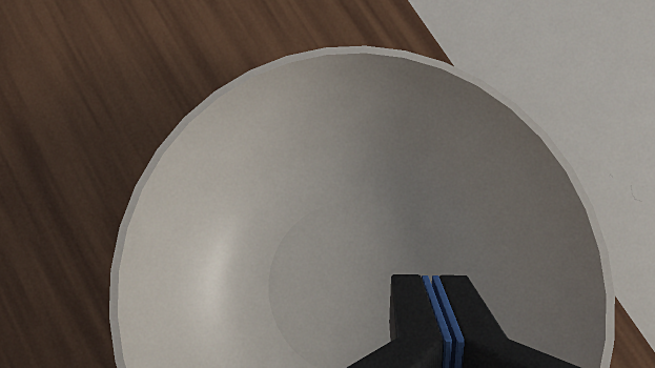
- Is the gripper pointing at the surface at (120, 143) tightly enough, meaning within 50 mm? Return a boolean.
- false
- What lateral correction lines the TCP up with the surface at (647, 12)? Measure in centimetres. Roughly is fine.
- right by 14 cm
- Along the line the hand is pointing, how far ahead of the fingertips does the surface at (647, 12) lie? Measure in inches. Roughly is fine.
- 8 in
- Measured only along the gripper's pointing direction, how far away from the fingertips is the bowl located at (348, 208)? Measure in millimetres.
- 155 mm
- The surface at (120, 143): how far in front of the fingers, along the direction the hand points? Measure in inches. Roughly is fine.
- 7 in
